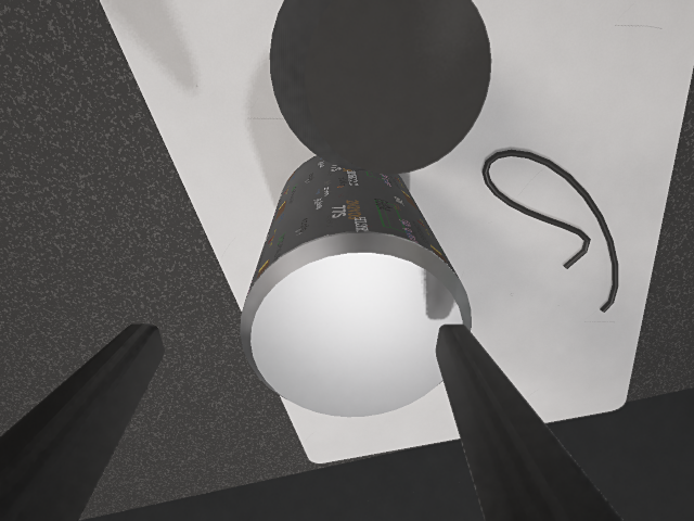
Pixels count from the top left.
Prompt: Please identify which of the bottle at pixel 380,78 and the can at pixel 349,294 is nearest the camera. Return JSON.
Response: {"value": "bottle"}

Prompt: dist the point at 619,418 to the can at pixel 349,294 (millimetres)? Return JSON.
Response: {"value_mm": 666}

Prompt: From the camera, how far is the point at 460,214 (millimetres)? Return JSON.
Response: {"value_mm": 217}

